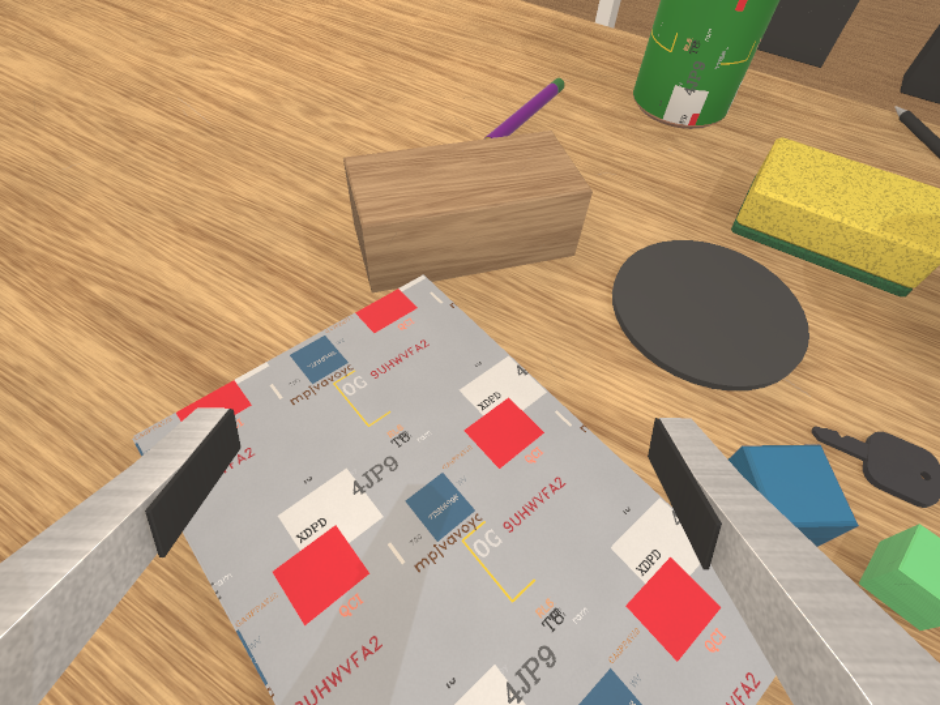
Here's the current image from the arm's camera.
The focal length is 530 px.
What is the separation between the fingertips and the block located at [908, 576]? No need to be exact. 17 centimetres
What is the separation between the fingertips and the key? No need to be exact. 20 centimetres
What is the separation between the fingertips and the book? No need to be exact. 7 centimetres
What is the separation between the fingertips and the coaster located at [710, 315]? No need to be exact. 19 centimetres
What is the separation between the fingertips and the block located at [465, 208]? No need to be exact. 15 centimetres
